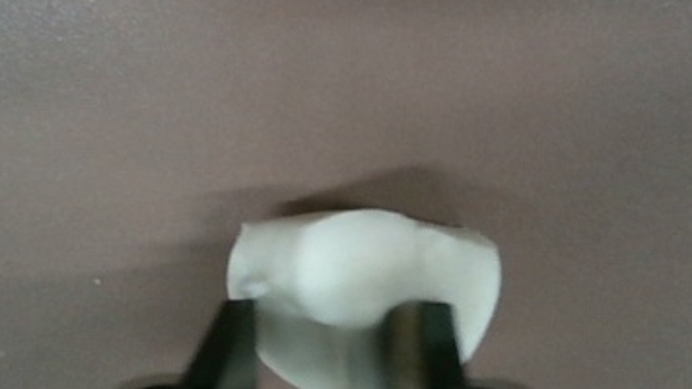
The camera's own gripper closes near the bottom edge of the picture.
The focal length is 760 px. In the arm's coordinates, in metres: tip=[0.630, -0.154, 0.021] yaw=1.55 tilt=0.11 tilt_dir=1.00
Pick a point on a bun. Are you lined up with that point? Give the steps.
Bun: at (368, 275)
Going straight down, the gripper lands at: (333, 373)
Error right in the image ~ 0.007 m
Error up in the image ~ 0.024 m
Image right, in the arm's axes = (cos(yaw), sin(yaw)) = (cos(1.55), sin(1.55)) = (0.021, 1.000)
Image up, in the arm's axes = (-sin(yaw), cos(yaw)) = (-1.000, 0.021)
Move = error right * image right + error up * image up = 0.007 * (0.021, 1.000) + 0.024 * (-1.000, 0.021) = (-0.024, 0.008) m
New position = tip + move = (0.630, -0.154) + (-0.024, 0.008) = (0.606, -0.146) m
Length of the move = sqrt((-0.024)**2 + 0.008**2) = 0.025 m
Lined up (within 0.02 m)? 0.025 >= 0.02, so no
